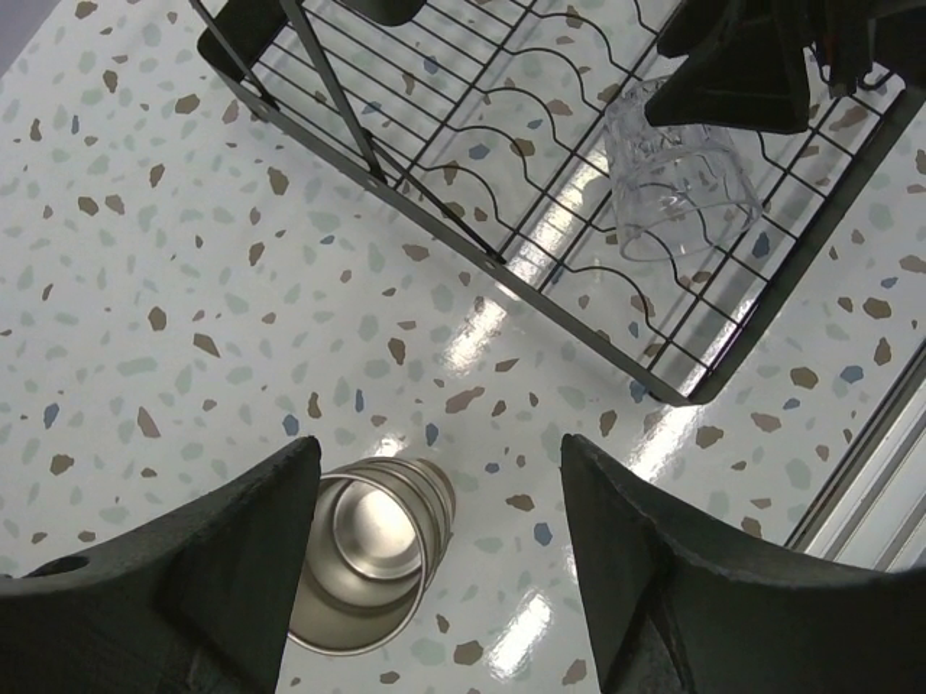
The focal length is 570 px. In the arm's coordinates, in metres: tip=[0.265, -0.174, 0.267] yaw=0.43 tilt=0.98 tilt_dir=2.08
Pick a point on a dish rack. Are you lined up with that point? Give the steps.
Dish rack: pixel (460, 114)
Going straight down, the gripper lands at: (495, 432)
Error right in the picture ≈ -0.025 m
Error up in the picture ≈ 0.238 m
Picture right, in the arm's axes = (cos(yaw), sin(yaw)) = (cos(0.43), sin(0.43)) = (0.909, 0.417)
Picture up, in the arm's axes = (-sin(yaw), cos(yaw)) = (-0.417, 0.909)
Move = error right * picture right + error up * picture up = -0.025 * (0.909, 0.417) + 0.238 * (-0.417, 0.909) = (-0.122, 0.206) m
New position = tip + move = (0.265, -0.174) + (-0.122, 0.206) = (0.143, 0.032) m
Length of the move = sqrt((-0.122)^2 + 0.206^2) = 0.239 m
Lined up (within 0.02 m)? 0.239 >= 0.02, so no
